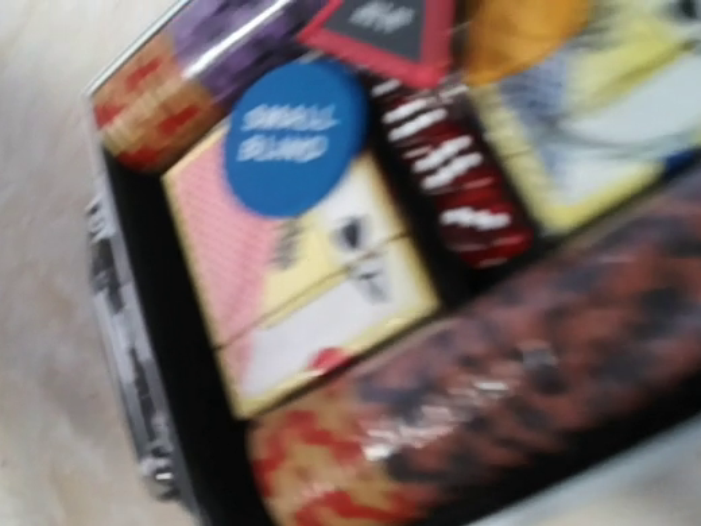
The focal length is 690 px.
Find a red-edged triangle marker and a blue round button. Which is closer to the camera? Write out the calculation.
Red-edged triangle marker: at (398, 39), depth ≈ 16.7 cm
Blue round button: at (299, 122), depth ≈ 19.3 cm
Comparison: 16.7 < 19.3
Closer: red-edged triangle marker
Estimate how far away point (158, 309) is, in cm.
20.9
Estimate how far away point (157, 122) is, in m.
0.218
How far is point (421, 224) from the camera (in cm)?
17.6
